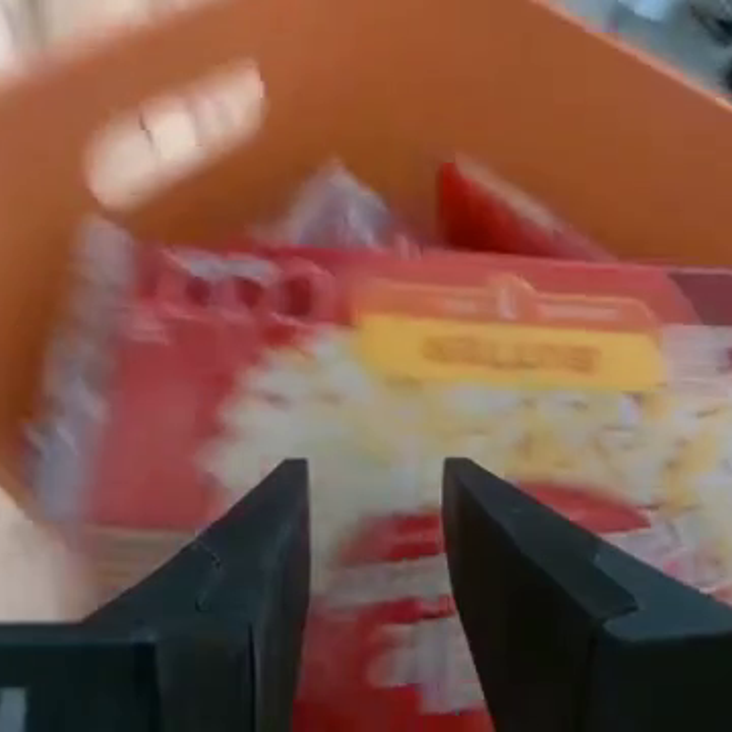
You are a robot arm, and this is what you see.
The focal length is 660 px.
You're trying to reach the top bag at pixel [550, 407]. Move left or right? Reply in plain English.
Answer: With the gripper as reference, the top bag at pixel [550, 407] sits to the right.
how much further does the gripper need to advance to be level with the top bag at pixel [550, 407]
[millimeters] Reply in plain English.
Answer: Counting only the direction the gripper points, the top bag at pixel [550, 407] is ahead of the jaw tips by 26 mm.
